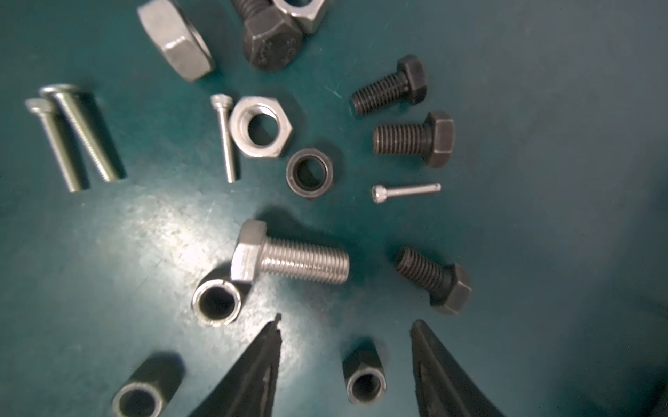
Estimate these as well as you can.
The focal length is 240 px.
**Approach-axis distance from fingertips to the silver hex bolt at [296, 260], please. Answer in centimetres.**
approximately 1.9 centimetres

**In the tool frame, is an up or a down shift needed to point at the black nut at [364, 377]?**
down

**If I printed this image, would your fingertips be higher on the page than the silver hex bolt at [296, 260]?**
nope

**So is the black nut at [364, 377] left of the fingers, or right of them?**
right

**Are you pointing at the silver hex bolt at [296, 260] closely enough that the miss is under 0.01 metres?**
nope

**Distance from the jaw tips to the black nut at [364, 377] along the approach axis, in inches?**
approximately 0.4 inches

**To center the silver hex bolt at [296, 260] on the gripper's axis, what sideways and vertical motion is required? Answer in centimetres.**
left by 1.9 centimetres, then up by 2.0 centimetres

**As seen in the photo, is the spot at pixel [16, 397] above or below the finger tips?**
below

